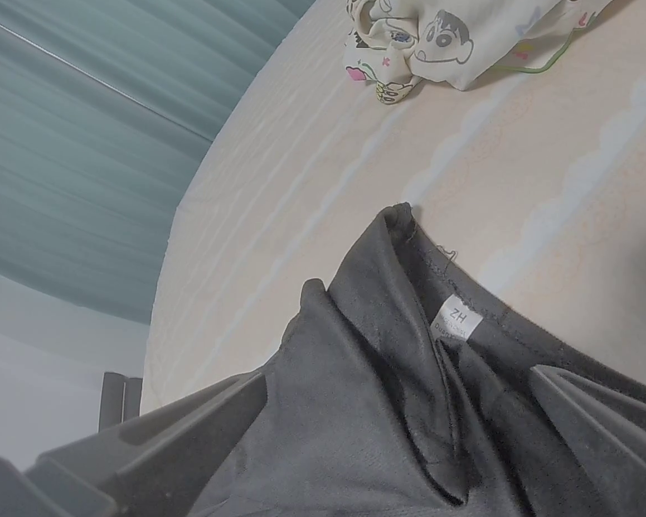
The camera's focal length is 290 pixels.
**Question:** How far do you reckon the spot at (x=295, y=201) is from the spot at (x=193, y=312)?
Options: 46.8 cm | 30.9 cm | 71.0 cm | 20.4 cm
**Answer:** 30.9 cm

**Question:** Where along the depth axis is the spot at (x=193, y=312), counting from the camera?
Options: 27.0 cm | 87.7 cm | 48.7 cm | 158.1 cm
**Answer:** 48.7 cm

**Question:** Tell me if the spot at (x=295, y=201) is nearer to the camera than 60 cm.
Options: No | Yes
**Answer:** Yes

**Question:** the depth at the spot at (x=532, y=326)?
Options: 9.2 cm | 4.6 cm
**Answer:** 9.2 cm

